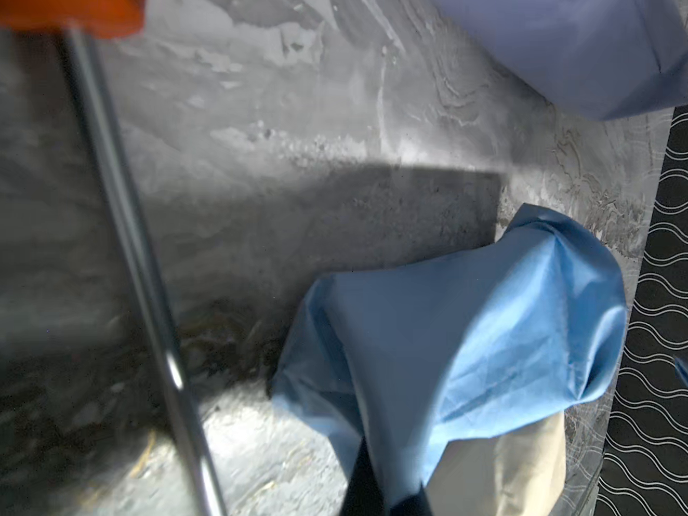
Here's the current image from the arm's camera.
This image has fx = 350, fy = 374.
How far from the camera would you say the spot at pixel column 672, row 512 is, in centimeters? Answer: roughly 52.2 centimeters
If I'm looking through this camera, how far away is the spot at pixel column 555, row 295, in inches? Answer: roughly 4.8 inches
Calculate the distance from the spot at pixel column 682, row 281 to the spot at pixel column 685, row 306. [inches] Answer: roughly 1.5 inches
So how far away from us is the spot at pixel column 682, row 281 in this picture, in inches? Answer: roughly 19.8 inches
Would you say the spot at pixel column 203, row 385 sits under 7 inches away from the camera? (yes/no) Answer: yes
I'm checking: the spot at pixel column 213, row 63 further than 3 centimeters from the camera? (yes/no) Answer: yes
